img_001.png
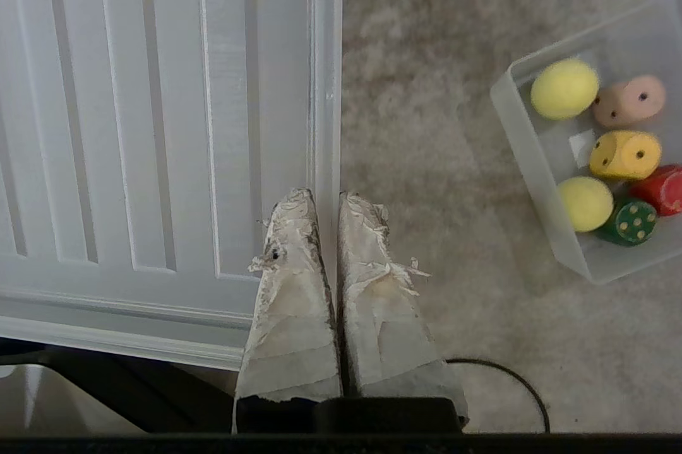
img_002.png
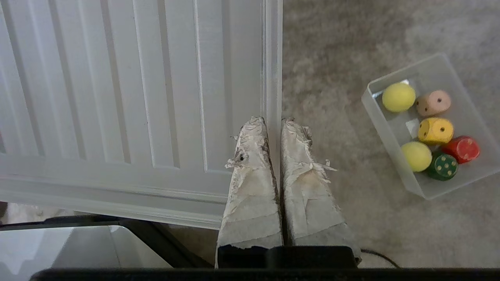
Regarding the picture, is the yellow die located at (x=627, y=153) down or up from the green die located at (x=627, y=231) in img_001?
up
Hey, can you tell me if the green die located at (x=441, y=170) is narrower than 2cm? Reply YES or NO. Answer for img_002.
NO.
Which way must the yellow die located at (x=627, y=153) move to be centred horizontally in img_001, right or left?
left
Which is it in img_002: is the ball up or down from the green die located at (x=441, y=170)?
up
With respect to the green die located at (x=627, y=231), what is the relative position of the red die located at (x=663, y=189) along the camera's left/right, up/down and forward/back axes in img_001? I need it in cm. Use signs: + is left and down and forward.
(-3.7, -4.6, -0.6)
